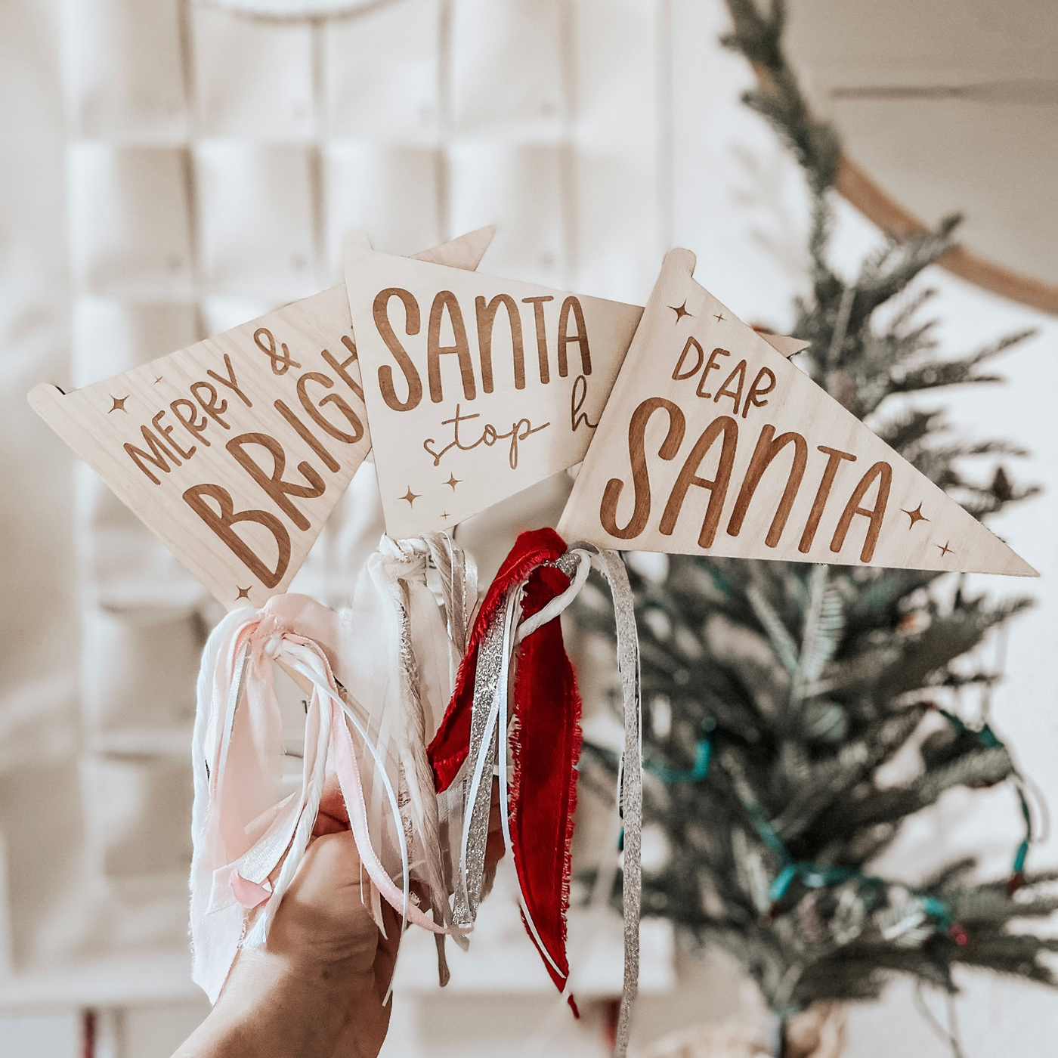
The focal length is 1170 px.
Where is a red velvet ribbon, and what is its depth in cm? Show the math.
Location: (530, 740)
Edges: (521, 533), (573, 1007)
Size in the image = √((573 − 521)² + (1007 − 533)²) = 477 px
Physical size ≈ 18.9 cm
Distance = focal length × physical size ÷ size in the image = 1170 × 18.9 ÷ 477 = 46.4 cm
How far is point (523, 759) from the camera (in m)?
0.462
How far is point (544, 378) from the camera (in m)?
0.454
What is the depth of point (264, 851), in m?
0.461
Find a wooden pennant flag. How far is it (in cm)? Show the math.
Location: (753, 457)
Edges: (614, 394), (1033, 576)
Size in the image = √((1033 − 614)² + (576 − 394)²) = 457 px
Physical size ≈ 18.0 cm
Distance = focal length × physical size ÷ size in the image = 1170 × 18.0 ÷ 457 = 46.1 cm
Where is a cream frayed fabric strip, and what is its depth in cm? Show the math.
Location: (412, 682)
Edges: (405, 539), (440, 981)
Size in the image = √((440 − 405)² + (981 − 539)²) = 443 px
Physical size ≈ 17.6 cm
Distance = focal length × physical size ÷ size in the image = 1170 × 17.6 ÷ 443 = 46.5 cm
